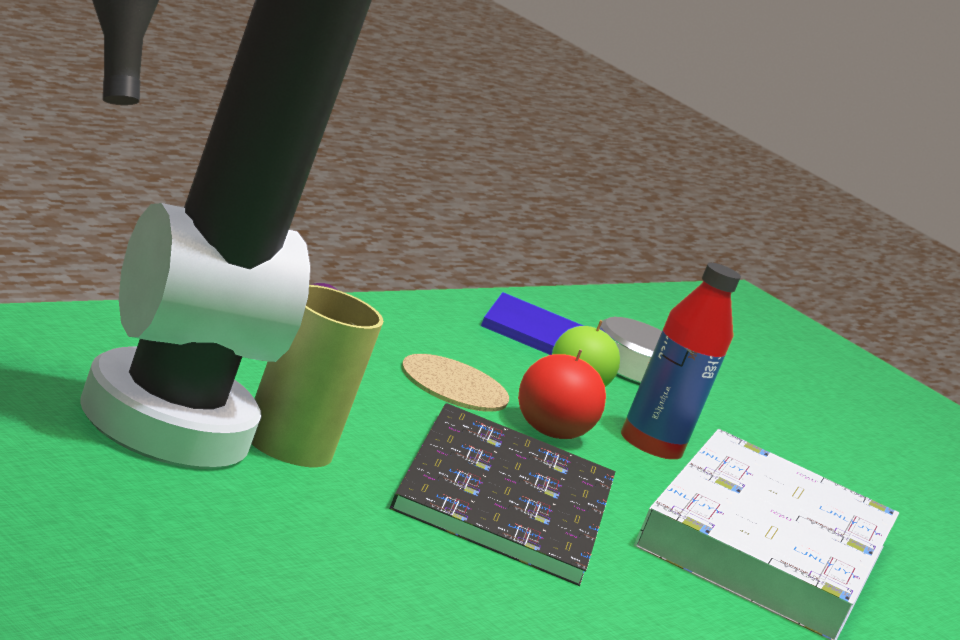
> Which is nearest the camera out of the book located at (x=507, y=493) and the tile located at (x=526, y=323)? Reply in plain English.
The book, by the look of it.
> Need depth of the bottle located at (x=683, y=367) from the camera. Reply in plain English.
Somewhere near 1.94 meters.
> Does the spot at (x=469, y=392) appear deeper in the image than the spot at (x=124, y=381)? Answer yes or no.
yes
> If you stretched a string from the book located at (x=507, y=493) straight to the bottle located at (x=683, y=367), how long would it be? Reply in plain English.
Roughly 0.27 meters in a straight line.
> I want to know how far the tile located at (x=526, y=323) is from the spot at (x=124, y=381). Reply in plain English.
Estimated: 0.60 meters.
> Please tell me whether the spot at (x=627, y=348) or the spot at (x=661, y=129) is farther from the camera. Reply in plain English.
The spot at (x=661, y=129), I'd say.
